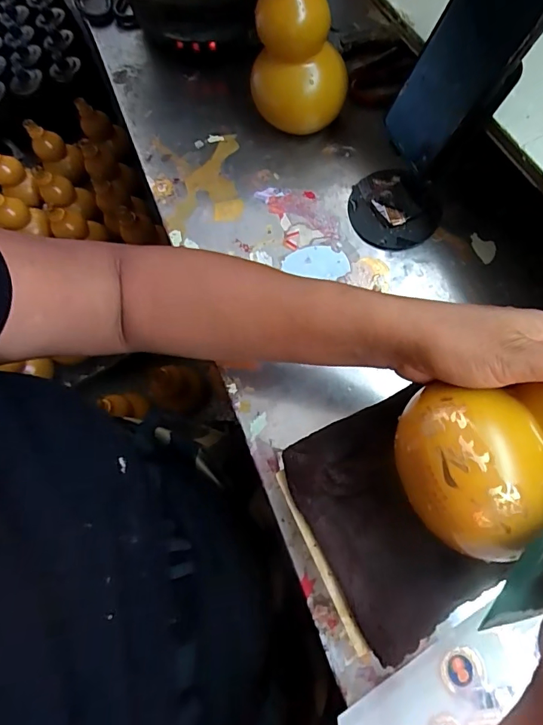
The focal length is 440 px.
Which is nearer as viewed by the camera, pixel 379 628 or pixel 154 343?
pixel 379 628

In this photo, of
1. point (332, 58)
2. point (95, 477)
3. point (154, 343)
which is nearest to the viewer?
point (95, 477)

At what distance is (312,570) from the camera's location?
0.341m

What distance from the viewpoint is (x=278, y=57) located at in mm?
392

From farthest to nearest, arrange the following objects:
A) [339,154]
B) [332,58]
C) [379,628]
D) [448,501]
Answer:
[339,154] → [332,58] → [379,628] → [448,501]

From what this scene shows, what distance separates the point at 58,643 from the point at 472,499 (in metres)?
0.190

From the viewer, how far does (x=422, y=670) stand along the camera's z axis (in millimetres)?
312

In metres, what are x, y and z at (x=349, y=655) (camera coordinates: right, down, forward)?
(0.057, 0.193, 0.320)

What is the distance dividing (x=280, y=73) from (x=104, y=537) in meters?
0.411

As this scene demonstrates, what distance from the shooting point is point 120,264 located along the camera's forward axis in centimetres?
31.7

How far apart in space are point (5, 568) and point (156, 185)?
370mm

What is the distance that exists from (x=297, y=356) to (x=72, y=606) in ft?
0.568

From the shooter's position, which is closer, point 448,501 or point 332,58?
point 448,501

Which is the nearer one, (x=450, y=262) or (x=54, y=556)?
(x=54, y=556)

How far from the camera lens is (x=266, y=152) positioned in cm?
45.9

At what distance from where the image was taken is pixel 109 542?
24.3cm

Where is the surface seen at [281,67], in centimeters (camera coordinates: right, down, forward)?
(1.1, -28.8, 39.6)

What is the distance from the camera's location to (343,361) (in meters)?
0.294

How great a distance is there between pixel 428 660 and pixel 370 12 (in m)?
0.674

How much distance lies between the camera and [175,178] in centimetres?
46.1

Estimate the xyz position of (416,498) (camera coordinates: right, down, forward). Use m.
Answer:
(0.082, 0.072, 0.244)

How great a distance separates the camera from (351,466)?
312mm

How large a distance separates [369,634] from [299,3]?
0.472 metres
